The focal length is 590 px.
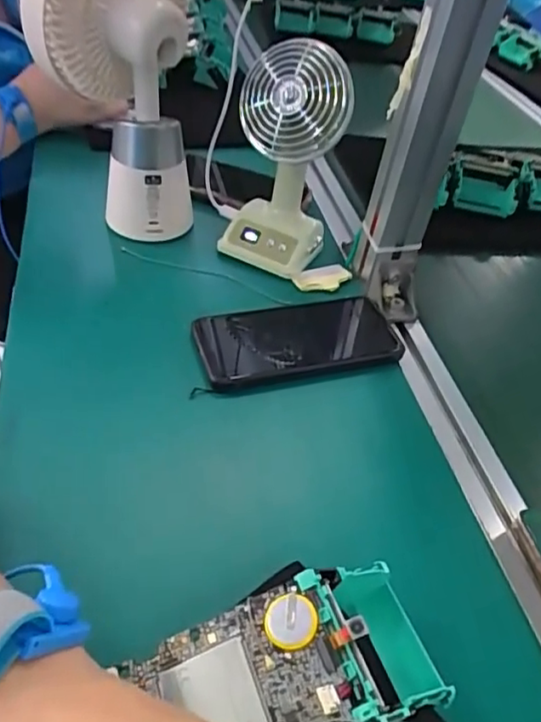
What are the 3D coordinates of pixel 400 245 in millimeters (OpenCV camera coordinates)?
(112, -100, 513)

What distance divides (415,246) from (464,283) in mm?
194

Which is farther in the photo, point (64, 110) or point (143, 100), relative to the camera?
point (64, 110)

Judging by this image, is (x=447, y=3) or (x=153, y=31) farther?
(x=153, y=31)

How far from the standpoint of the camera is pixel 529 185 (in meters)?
0.699

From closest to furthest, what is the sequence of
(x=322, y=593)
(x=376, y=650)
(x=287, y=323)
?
(x=322, y=593) < (x=376, y=650) < (x=287, y=323)

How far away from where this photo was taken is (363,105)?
33.47 inches

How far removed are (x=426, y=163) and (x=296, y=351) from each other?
9.70 inches

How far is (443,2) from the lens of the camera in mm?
395

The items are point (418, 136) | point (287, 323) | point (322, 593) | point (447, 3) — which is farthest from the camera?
point (287, 323)

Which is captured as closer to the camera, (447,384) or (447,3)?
(447,3)

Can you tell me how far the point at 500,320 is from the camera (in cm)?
72.4

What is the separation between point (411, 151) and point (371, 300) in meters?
0.130

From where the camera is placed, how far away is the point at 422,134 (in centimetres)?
44.8

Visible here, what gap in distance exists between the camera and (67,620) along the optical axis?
222 millimetres

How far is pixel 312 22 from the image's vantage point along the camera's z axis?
106.2 cm

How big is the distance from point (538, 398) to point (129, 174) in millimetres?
571

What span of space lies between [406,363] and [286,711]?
0.985 feet

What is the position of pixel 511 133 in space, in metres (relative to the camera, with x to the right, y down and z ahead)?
(0.469, -0.442, 1.150)

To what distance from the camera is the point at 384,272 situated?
0.527m

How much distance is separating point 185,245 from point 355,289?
172mm

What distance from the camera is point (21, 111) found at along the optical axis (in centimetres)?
65.5

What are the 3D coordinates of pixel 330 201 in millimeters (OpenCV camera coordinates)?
(80, -213, 794)
